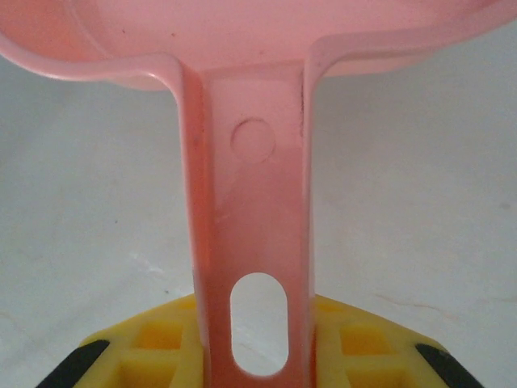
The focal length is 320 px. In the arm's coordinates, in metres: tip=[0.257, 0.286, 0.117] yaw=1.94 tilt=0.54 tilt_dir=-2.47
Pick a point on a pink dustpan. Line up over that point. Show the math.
Pink dustpan: at (237, 171)
Going straight down, the gripper lands at: (290, 255)
Offset right in the picture ≈ -0.001 m
Offset up in the picture ≈ 0.037 m
Picture right, in the arm's axes = (cos(yaw), sin(yaw)) = (cos(1.94), sin(1.94)) = (-0.361, 0.933)
Picture up, in the arm's axes = (-sin(yaw), cos(yaw)) = (-0.933, -0.361)
Move = offset right × picture right + offset up × picture up = -0.001 × (-0.361, 0.933) + 0.037 × (-0.933, -0.361) = (-0.034, -0.014) m
New position = tip + move = (0.257, 0.286) + (-0.034, -0.014) = (0.223, 0.272) m
Distance to move = √((-0.034)² + (-0.014)²) = 0.037 m
Lined up already (within 0.02 m)? 0.037 ≥ 0.02, so no
